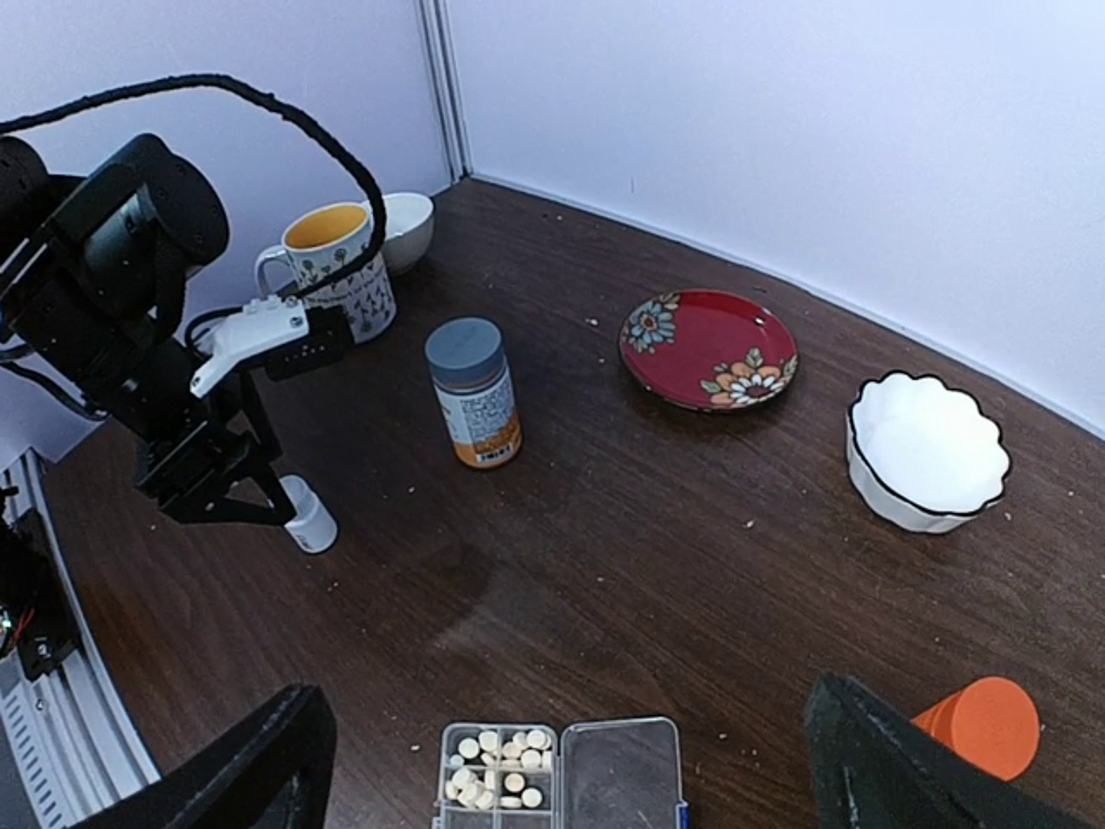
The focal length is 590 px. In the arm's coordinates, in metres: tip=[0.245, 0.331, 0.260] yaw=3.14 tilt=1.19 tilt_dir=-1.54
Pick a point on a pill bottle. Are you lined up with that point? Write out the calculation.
Pill bottle: at (467, 354)
Where the gripper would land if it went straight down: (605, 824)
Error right in the picture ≈ -0.073 m
Error up in the picture ≈ 0.263 m
Picture right, in the arm's axes = (cos(yaw), sin(yaw)) = (cos(3.14), sin(3.14)) = (-1.000, 0.002)
Picture up, in the arm's axes = (-sin(yaw), cos(yaw)) = (-0.002, -1.000)
Move = error right * picture right + error up * picture up = -0.073 * (-1.000, 0.002) + 0.263 * (-0.002, -1.000) = (0.072, -0.263) m
New position = tip + move = (0.245, 0.331) + (0.072, -0.263) = (0.317, 0.068) m
Length of the move = sqrt(0.072^2 + (-0.263)^2) = 0.273 m
Lined up (within 0.02 m)? 0.273 >= 0.02, so no
